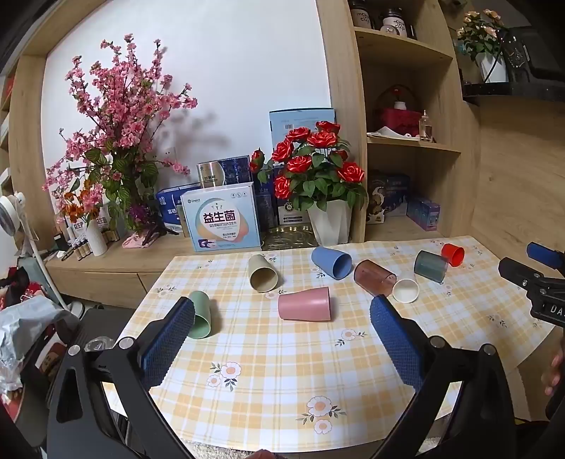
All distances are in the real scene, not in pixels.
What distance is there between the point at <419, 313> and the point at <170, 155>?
Somewhere around 119.7 cm.
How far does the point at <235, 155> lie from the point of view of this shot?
96.1 cm or so.
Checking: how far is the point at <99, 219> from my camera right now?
About 99.8 cm from the camera.
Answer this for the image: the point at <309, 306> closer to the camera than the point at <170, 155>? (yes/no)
yes
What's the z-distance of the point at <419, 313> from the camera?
I'd estimate 40.6 cm.
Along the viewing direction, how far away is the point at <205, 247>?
About 83.2 cm from the camera.
